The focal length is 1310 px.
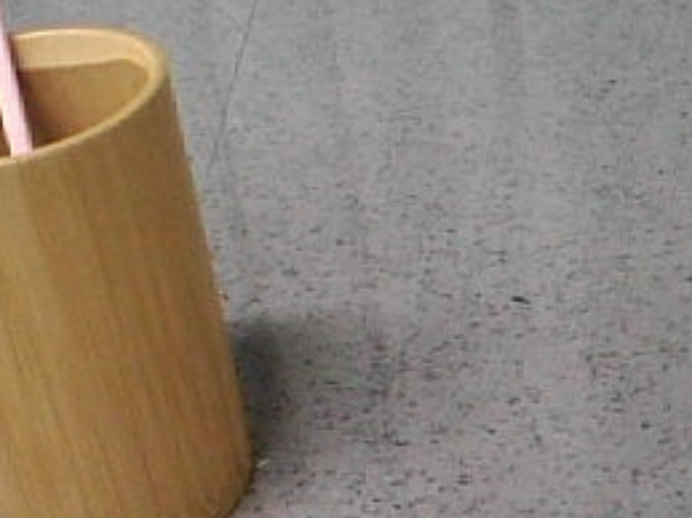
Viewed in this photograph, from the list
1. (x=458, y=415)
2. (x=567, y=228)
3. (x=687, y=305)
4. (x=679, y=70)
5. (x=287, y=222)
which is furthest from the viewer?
(x=679, y=70)

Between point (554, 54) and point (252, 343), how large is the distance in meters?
0.234

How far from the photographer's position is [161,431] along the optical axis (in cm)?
34.4

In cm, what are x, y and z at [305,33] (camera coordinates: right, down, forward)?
(-2.0, -11.4, 66.6)

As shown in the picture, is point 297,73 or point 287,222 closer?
point 287,222

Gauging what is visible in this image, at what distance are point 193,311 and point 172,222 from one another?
27mm

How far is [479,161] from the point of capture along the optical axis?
0.531m

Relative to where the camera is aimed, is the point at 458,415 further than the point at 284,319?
No

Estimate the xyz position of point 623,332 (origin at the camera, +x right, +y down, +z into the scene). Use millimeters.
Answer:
(88, 24, 424)

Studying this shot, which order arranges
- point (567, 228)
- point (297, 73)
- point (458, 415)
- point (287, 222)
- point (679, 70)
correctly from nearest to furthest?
1. point (458, 415)
2. point (567, 228)
3. point (287, 222)
4. point (679, 70)
5. point (297, 73)

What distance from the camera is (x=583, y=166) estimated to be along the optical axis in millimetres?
515

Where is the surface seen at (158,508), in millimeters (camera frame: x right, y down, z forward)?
(-51, 68, 354)

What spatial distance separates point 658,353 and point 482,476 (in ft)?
0.249

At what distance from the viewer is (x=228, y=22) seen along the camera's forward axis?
691 millimetres

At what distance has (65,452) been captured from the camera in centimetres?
33.7

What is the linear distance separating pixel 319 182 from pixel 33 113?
19.3 centimetres

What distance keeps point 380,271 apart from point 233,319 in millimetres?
56

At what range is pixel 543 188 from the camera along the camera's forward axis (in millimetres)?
506

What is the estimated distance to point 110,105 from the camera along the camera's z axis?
352 mm

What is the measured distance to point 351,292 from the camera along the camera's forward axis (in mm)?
466

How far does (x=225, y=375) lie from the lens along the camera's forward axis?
0.366m

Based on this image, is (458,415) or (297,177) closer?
(458,415)

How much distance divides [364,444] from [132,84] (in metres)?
0.130
